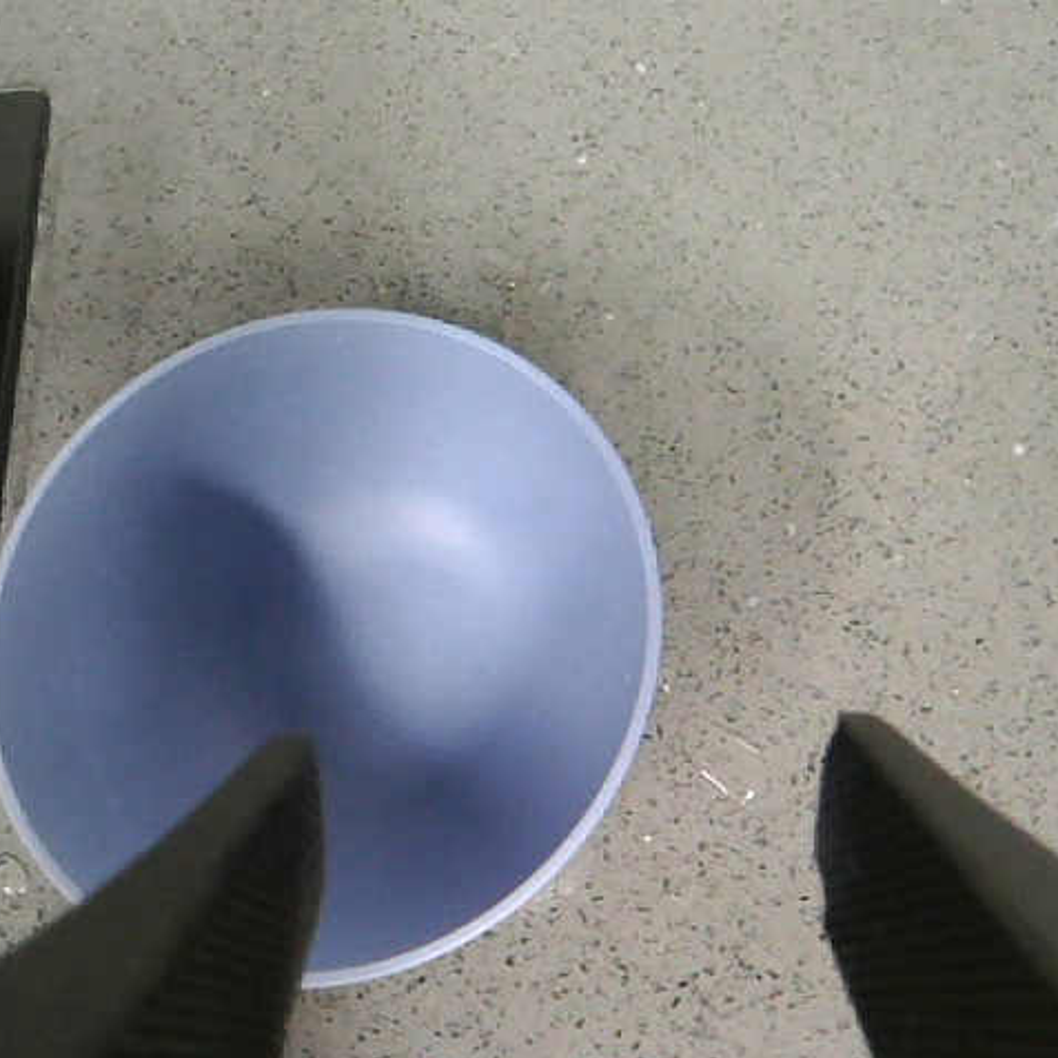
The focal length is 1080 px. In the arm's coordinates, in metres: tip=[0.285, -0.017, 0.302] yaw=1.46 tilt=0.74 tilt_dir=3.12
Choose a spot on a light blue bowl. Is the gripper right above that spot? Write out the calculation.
Light blue bowl: at (342, 526)
Spot straight below the gripper: (640, 882)
Gap right in the picture ≈ -0.078 m
Gap up in the picture ≈ 0.096 m
Picture right, in the arm's axes = (cos(yaw), sin(yaw)) = (cos(1.46), sin(1.46)) = (0.111, 0.994)
Picture up, in the arm's axes = (-sin(yaw), cos(yaw)) = (-0.994, 0.111)
Move = gap right * picture right + gap up * picture up = -0.078 * (0.111, 0.994) + 0.096 * (-0.994, 0.111) = (-0.104, -0.067) m
Target = tip + move = (0.285, -0.017) + (-0.104, -0.067) = (0.181, -0.084) m
Length of the move = sqrt((-0.104)^2 + (-0.067)^2) = 0.124 m
Lined up (within 0.02 m)? 0.124 >= 0.02, so no
